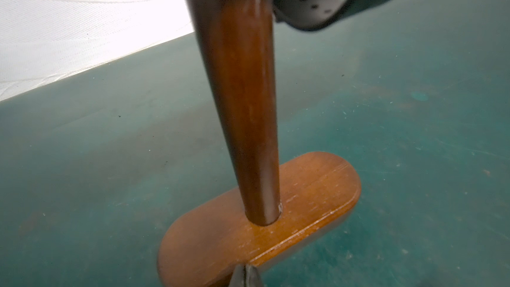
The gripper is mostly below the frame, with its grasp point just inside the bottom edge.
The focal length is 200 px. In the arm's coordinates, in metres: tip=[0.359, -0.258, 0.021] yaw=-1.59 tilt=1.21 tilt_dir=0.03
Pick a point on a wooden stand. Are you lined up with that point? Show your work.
Wooden stand: at (211, 255)
Where the gripper would land, going straight down: (249, 285)
Error right in the image ≈ -0.018 m
Error up in the image ≈ 0.011 m
Image right, in the arm's axes = (cos(yaw), sin(yaw)) = (cos(-1.59), sin(-1.59)) = (-0.019, -1.000)
Image up, in the arm's axes = (-sin(yaw), cos(yaw)) = (1.000, -0.019)
Move = error right × image right + error up × image up = -0.018 × (-0.019, -1.000) + 0.011 × (1.000, -0.019) = (0.011, 0.018) m
New position = tip + move = (0.359, -0.258) + (0.011, 0.018) = (0.370, -0.240) m
Distance to move = √(0.011² + 0.018²) = 0.021 m
Lined up (within 0.02 m)? 0.021 ≥ 0.02, so no
